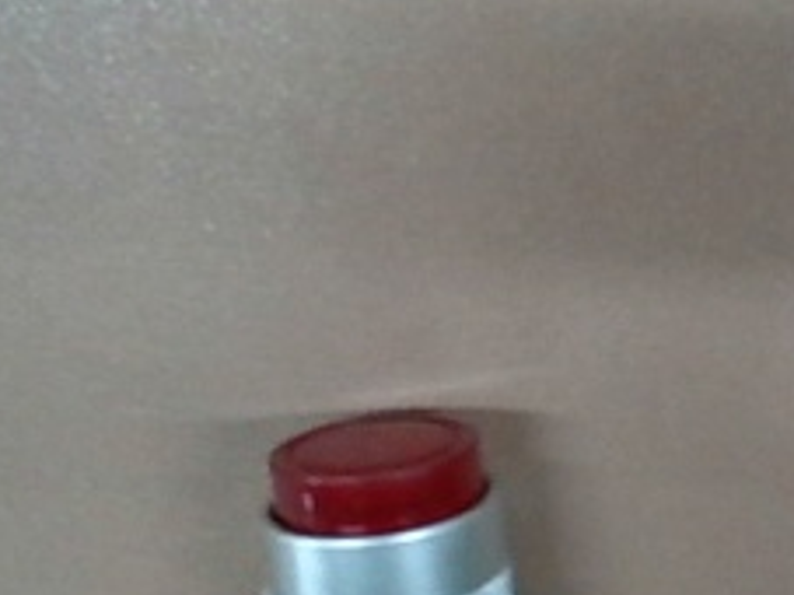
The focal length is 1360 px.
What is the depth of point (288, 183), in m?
0.157
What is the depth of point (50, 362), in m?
0.162
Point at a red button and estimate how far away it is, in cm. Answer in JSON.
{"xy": [383, 474], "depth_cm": 14.2}
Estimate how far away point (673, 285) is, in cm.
16.0
